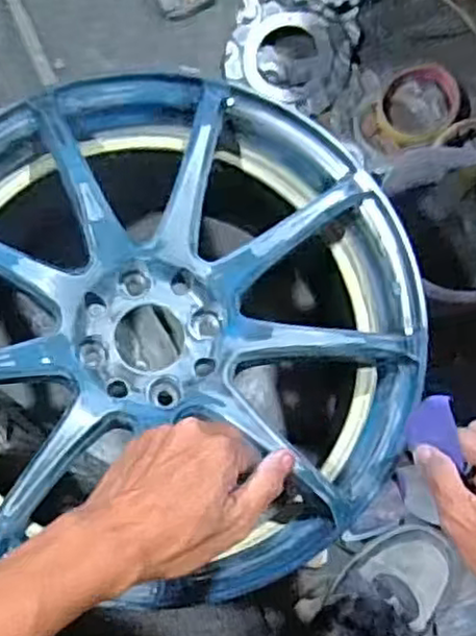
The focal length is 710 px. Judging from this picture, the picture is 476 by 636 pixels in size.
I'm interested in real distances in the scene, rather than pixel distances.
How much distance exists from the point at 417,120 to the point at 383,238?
1.002ft

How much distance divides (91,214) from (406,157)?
1.250 ft

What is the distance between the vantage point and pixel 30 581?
12.36 inches

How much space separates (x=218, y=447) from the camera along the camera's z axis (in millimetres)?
403

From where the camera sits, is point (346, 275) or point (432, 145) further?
point (432, 145)

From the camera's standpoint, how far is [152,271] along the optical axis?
2.013 ft

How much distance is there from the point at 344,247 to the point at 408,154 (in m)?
0.222

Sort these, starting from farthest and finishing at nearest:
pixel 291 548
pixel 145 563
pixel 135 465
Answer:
1. pixel 291 548
2. pixel 135 465
3. pixel 145 563

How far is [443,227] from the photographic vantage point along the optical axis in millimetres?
804

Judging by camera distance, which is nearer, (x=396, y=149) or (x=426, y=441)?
(x=426, y=441)

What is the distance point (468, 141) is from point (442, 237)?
0.401 feet

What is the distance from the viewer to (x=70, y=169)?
596 millimetres

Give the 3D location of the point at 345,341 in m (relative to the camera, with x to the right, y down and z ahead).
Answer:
(0.084, 0.022, 0.578)

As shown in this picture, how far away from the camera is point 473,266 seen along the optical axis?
79.5cm

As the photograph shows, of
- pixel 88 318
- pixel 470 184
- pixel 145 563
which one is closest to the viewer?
pixel 145 563

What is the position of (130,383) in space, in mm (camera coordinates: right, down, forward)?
(-89, 55, 581)

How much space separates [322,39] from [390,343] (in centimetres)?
43.5

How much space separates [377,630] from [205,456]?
339mm

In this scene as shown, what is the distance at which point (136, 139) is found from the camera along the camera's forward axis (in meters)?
0.655

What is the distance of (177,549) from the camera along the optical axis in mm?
370

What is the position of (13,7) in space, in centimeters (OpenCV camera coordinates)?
(-26.2, -34.8, 86.9)

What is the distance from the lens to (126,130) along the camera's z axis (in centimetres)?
65.0

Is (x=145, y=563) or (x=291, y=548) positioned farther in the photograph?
(x=291, y=548)
